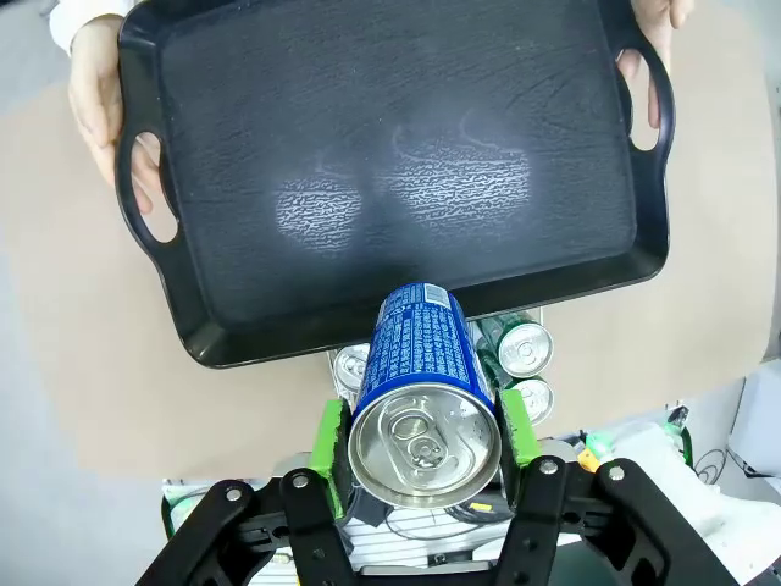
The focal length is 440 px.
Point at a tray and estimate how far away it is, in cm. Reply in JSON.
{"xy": [361, 147], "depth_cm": 30.2}
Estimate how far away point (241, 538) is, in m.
0.10
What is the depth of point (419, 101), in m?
0.29
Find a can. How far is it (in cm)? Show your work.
Location: (424, 446)
Edges: (359, 395), (492, 395)
Span in pixels = 492 - 359 = 133 px
Actual span ~ 4.1 cm
Depth = focal length * actual span / span in pixels = 440 * 4.1 / 133 = 13.6 cm
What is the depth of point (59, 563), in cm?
185.7
